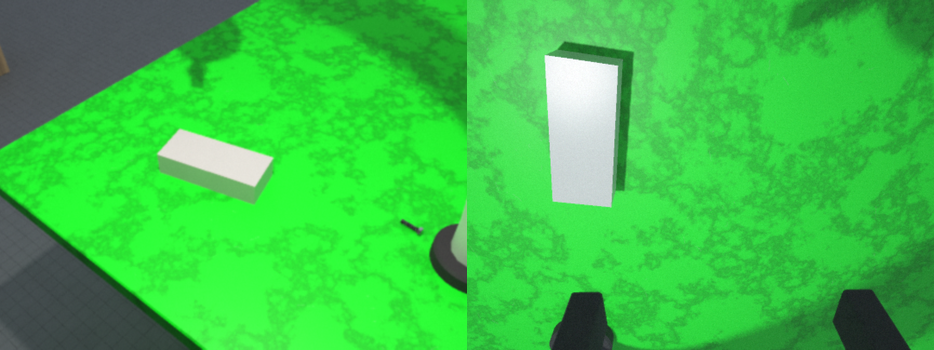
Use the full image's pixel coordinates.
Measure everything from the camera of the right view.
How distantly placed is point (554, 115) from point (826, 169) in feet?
0.957

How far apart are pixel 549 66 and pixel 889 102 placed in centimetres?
32.9

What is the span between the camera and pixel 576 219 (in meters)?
0.388

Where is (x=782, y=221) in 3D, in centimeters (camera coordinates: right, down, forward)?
(10.1, 5.7, 41.4)

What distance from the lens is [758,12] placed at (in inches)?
11.93

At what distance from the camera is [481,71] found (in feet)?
0.999

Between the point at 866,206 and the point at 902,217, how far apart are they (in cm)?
5.4

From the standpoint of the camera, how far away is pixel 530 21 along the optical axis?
0.289 m

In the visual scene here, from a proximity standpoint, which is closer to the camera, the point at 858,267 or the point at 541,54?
the point at 541,54

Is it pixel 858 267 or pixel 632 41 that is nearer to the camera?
pixel 632 41

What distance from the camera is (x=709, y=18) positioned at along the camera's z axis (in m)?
0.302

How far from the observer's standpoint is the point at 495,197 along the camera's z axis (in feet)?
1.201

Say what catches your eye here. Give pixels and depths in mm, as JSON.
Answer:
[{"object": "block", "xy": [584, 126], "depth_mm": 302}]

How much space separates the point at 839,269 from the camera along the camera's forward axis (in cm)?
46.1

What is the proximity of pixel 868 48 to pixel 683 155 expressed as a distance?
8.07 inches

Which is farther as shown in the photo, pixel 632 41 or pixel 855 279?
pixel 855 279

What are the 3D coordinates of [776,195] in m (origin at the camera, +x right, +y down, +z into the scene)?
(0.090, 0.025, 0.396)

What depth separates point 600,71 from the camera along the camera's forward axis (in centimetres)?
28.2
